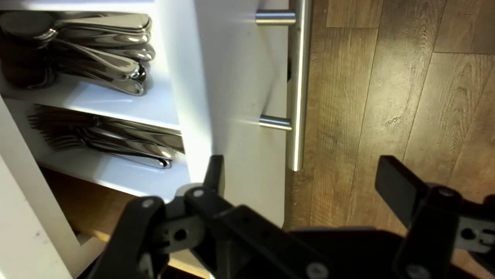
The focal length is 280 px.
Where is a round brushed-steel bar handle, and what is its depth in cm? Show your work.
Position in the image: (268, 16)
Opposite edges: (255, 17), (296, 18)
Apparent span = √((296 - 255)² + (18 - 17)²) = 41 px
Actual span ≈ 2.5 cm
Depth = focal length × actual span / apparent span = 280 × 2.5 / 41 = 17.1 cm
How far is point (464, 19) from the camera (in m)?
0.758
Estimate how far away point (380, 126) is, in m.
0.979
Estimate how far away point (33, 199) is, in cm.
26.3
